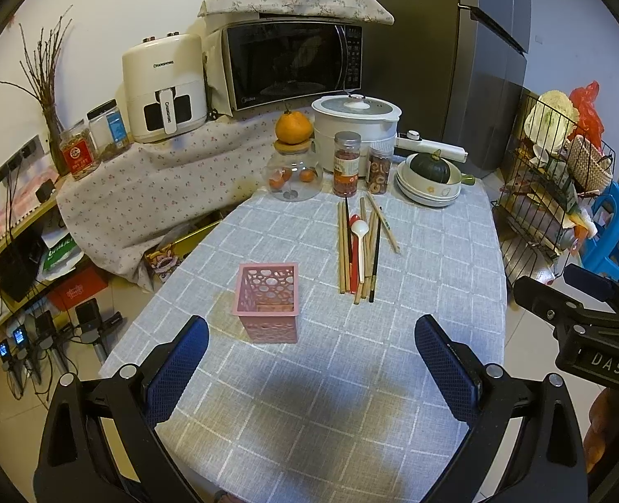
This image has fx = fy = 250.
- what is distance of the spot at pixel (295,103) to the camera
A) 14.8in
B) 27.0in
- B)
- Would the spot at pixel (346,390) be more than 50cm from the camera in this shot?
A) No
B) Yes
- A)
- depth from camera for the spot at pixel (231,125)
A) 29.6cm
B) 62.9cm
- B)
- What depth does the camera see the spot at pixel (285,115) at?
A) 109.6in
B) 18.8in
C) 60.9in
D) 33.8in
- B)
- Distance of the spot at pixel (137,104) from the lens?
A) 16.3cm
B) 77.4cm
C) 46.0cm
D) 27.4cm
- C)
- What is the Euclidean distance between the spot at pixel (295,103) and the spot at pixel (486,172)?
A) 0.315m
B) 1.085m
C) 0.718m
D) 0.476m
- B)
